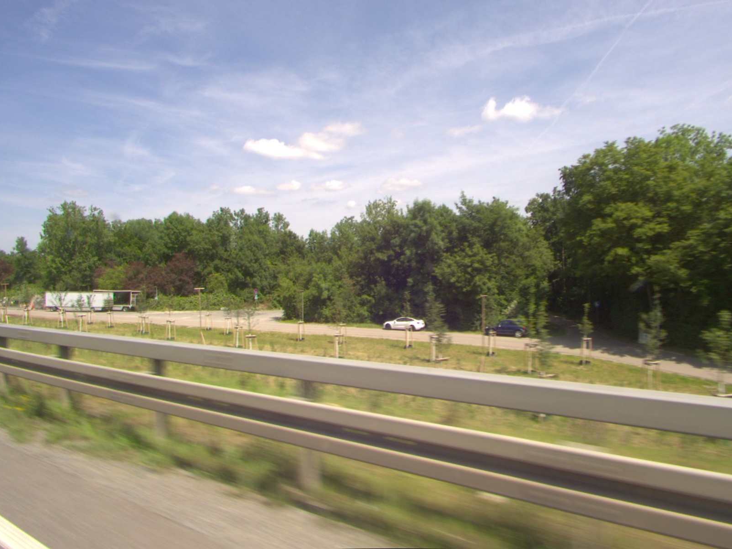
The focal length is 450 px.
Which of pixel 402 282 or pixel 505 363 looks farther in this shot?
pixel 402 282

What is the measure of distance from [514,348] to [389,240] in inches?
847

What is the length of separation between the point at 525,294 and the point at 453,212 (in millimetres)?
12219

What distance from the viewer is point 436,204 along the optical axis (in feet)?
162

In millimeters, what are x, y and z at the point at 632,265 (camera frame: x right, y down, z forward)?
(20854, -709, 33974)

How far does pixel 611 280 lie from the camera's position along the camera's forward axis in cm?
4264

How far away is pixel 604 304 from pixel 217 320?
4899 cm

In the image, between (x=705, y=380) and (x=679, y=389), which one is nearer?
(x=679, y=389)

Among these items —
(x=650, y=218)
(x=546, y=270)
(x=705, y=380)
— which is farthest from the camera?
(x=546, y=270)

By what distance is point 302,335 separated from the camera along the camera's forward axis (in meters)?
47.4

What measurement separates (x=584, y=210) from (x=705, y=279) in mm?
13369

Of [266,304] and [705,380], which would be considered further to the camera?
[266,304]

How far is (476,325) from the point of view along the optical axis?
46645 millimetres

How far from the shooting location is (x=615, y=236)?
34.9 meters

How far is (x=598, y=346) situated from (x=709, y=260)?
1046 centimetres

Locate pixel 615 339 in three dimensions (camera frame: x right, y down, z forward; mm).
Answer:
(23329, 5856, 40637)

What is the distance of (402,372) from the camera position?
1059 inches

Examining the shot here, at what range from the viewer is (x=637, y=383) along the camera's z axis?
23.6m

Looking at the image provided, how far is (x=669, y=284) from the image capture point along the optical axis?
1289 inches

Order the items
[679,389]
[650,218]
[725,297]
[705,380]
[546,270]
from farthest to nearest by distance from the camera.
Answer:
[546,270] → [650,218] → [725,297] → [705,380] → [679,389]

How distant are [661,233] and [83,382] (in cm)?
4168

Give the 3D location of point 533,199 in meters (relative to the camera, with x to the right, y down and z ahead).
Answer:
(28.58, -12.31, 75.14)

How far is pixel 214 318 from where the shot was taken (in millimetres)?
64778
